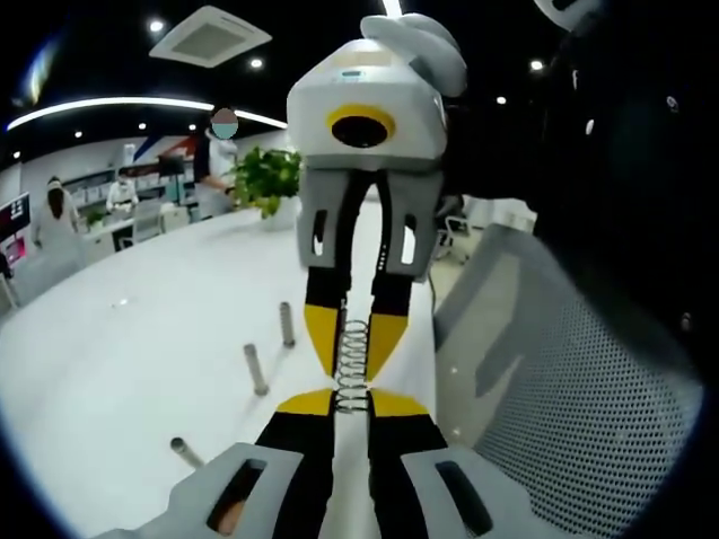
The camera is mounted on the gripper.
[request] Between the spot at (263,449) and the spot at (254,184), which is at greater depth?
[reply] The spot at (254,184), it's more distant.
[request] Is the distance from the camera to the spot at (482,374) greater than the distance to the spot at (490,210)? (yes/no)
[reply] No
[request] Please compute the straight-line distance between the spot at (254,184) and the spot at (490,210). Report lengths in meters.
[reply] Roughly 3.730 m in a straight line.
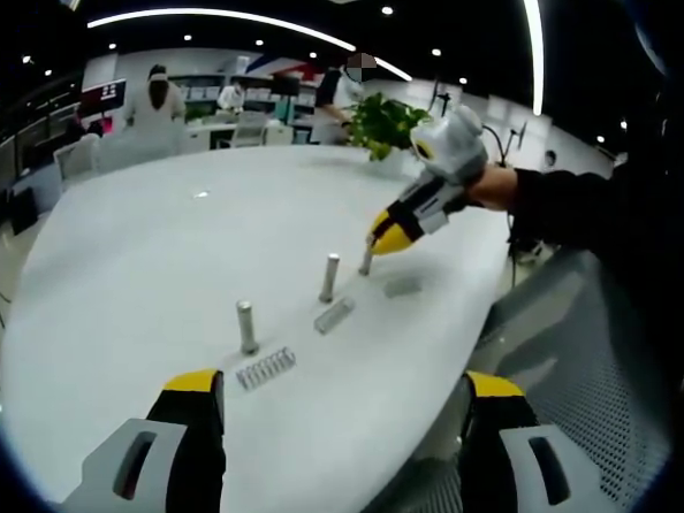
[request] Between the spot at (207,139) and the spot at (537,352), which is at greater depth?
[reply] The spot at (207,139), it's more distant.
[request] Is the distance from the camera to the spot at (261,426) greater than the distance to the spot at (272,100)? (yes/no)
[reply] No
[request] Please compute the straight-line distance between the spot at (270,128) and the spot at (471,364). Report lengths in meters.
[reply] Roughly 3.106 m in a straight line.
